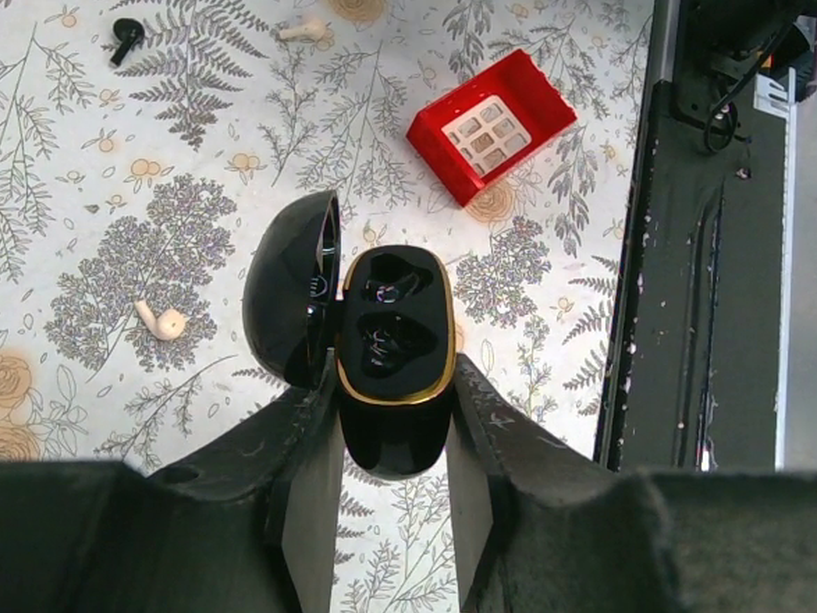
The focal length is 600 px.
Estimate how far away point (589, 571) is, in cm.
4.2
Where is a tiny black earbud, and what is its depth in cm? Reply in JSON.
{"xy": [128, 27], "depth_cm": 37.1}
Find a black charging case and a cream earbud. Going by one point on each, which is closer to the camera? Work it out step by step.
Black charging case: at (386, 325), depth ≈ 12.2 cm
Cream earbud: at (164, 326), depth ≈ 33.7 cm
Compare the depths: 12.2 < 33.7
Closer: black charging case
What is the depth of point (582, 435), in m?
0.39
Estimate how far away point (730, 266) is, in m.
0.45
